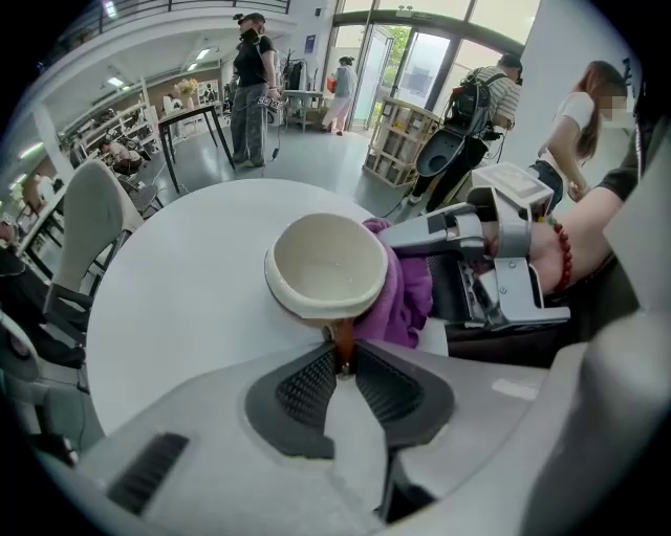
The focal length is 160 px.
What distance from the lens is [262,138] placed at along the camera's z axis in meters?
1.306

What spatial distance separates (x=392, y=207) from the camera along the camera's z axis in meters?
1.555

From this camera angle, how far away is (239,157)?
4.804ft

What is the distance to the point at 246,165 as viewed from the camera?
1.526 metres
